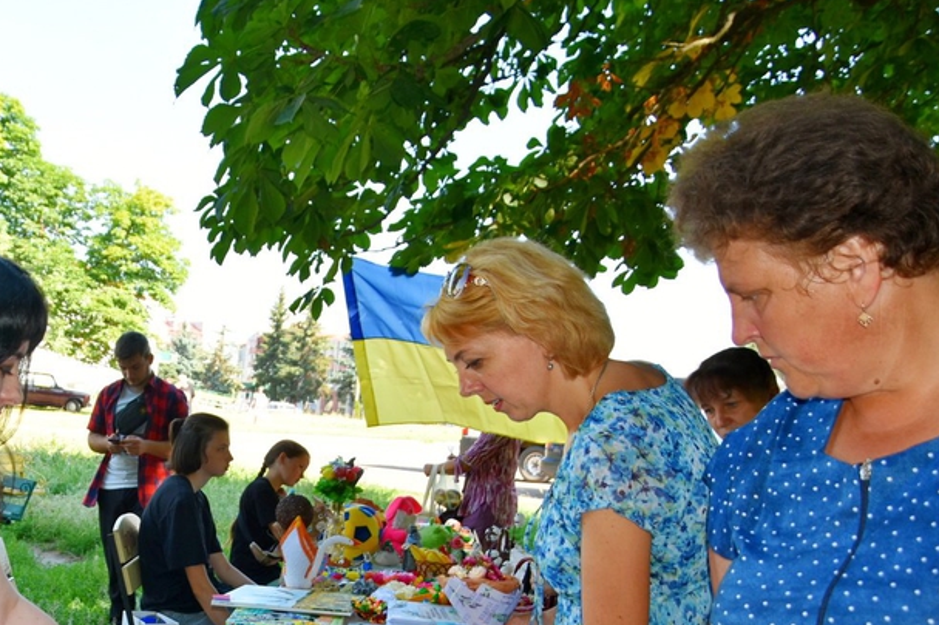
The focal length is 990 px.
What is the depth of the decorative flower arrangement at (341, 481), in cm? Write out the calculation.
Edge pixels: (336, 458), (336, 510)
Actual size: about 27.2 cm
Size in the image = 510 - 458 = 52 px
Distance from the camera = focal length * actual size / size in the image = 990 * 27.2 / 52 = 517.8 cm
